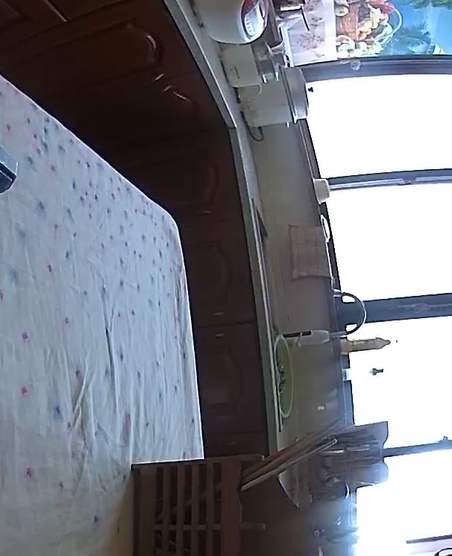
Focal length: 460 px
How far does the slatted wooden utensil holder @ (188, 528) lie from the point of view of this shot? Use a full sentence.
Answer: Relative to the camera, the slatted wooden utensil holder @ (188, 528) sits at a depth of 405 millimeters.
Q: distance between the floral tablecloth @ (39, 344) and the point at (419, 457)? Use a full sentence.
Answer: The floral tablecloth @ (39, 344) and the point at (419, 457) are 2139 millimeters apart.
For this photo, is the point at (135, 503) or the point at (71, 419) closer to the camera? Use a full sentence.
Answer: Between the point at (135, 503) and the point at (71, 419), the lens is nearest to the point at (71, 419).
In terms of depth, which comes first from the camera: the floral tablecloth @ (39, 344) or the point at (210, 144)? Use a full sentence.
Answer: The floral tablecloth @ (39, 344) and the point at (210, 144) differ in depth, and the closer of them is the floral tablecloth @ (39, 344).
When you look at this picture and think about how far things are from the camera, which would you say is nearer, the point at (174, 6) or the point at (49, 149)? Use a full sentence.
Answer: When the point at (174, 6) and the point at (49, 149) are compared by distance to the camera, the closer is the point at (49, 149).
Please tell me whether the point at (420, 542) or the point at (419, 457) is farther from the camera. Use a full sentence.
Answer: Of the point at (420, 542) and the point at (419, 457), the more distant from the viewpoint is the point at (419, 457).
